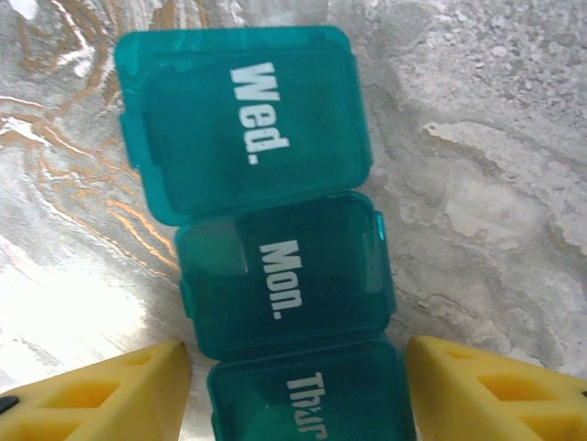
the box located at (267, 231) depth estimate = 6.6 cm
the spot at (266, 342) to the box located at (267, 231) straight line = 2.2 cm
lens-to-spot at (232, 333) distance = 7.0 cm
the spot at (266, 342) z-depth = 7.0 cm
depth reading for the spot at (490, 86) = 8.5 cm
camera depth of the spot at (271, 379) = 7.0 cm
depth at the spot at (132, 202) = 9.1 cm
